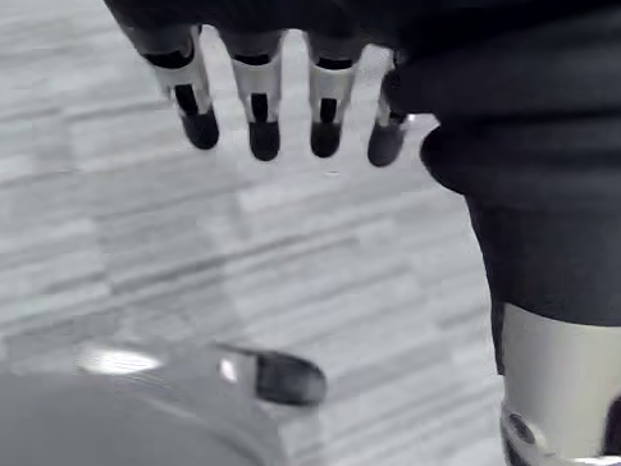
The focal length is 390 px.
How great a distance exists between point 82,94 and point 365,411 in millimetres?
679

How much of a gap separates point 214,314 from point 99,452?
396 mm

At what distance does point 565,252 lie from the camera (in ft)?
0.24

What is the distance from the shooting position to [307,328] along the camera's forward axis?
588 mm

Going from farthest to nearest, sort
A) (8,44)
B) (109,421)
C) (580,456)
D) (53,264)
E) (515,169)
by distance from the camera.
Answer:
(8,44)
(53,264)
(109,421)
(580,456)
(515,169)

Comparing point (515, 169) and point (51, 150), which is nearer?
point (515, 169)

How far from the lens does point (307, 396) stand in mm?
549

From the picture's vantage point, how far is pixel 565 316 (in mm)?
82

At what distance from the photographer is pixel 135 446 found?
181 mm

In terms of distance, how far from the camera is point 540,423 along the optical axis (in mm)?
109

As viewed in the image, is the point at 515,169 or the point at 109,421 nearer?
the point at 515,169

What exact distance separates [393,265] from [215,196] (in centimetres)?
31.8

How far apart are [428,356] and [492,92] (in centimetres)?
61.6

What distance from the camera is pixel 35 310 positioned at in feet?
1.67

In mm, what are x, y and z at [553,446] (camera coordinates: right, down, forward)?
(69, 60, 111)

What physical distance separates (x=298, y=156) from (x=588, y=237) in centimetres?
63.8

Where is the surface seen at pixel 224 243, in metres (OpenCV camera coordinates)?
(-0.135, 0.017, 0.602)

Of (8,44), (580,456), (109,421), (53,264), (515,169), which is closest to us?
(515,169)

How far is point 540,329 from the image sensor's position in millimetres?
89

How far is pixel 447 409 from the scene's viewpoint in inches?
23.45

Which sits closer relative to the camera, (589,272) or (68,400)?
(589,272)

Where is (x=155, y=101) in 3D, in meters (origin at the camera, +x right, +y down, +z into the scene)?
(-0.266, -0.226, 0.659)

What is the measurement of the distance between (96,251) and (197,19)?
0.56 metres
